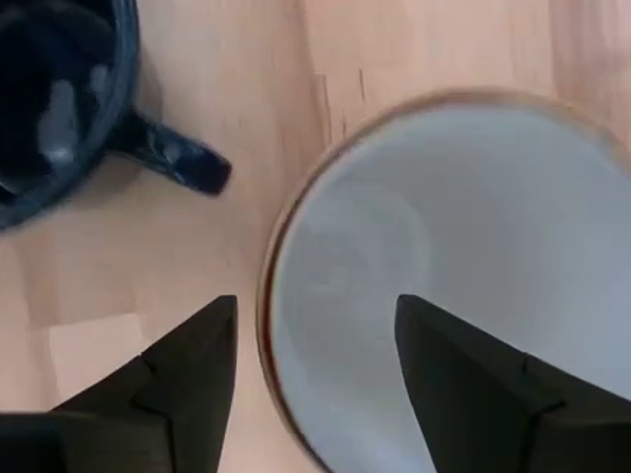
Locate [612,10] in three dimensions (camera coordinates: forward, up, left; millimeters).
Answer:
(230, 105, -138)

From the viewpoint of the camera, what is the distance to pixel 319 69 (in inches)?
8.21

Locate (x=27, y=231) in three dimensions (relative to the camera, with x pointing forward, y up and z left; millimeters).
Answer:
(193, 2, 122)

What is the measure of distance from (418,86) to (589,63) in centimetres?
8.4

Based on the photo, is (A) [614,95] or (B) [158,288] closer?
(B) [158,288]

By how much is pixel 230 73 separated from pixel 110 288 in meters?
0.106

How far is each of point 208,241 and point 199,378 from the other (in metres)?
0.138

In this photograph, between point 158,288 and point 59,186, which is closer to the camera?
point 59,186

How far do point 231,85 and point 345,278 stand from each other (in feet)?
0.312

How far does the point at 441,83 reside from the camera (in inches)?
8.60

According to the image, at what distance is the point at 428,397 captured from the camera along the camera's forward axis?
0.299ft

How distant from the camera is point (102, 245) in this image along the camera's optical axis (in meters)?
0.199

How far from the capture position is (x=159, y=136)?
0.135 meters

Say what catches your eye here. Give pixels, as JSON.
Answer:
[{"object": "orange mug", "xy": [475, 282]}]

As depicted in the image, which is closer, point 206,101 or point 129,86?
point 129,86

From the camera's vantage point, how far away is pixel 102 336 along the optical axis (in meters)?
0.202

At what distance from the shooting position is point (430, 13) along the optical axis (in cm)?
21.5

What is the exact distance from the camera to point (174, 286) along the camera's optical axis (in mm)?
206
